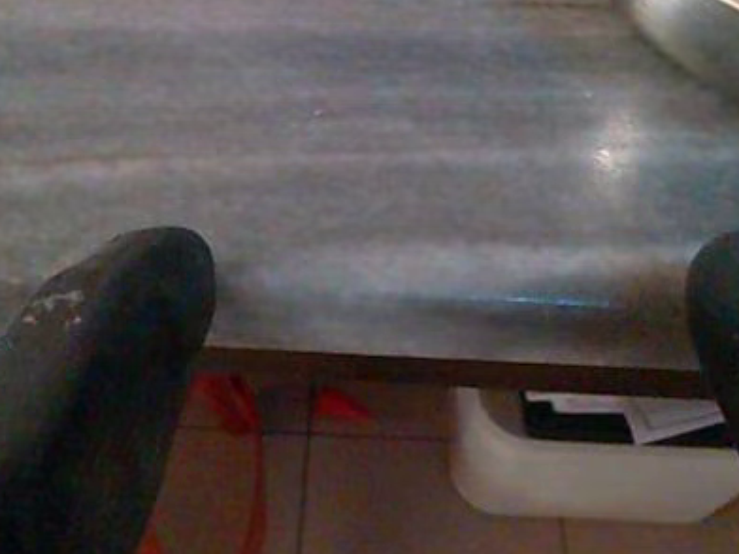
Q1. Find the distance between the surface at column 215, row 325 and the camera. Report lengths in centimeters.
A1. From where the picture was taken, the surface at column 215, row 325 is about 10 centimeters away.

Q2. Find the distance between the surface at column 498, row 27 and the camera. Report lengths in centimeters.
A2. From where the picture was taken, the surface at column 498, row 27 is about 16 centimeters away.

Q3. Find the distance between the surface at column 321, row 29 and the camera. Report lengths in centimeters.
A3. From where the picture was taken, the surface at column 321, row 29 is about 15 centimeters away.

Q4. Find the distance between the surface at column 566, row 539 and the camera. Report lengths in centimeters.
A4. From where the picture was taken, the surface at column 566, row 539 is about 81 centimeters away.

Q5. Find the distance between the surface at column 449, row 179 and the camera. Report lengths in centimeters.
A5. From where the picture was taken, the surface at column 449, row 179 is about 12 centimeters away.

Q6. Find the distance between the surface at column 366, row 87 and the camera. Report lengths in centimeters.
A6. From where the picture was taken, the surface at column 366, row 87 is about 14 centimeters away.

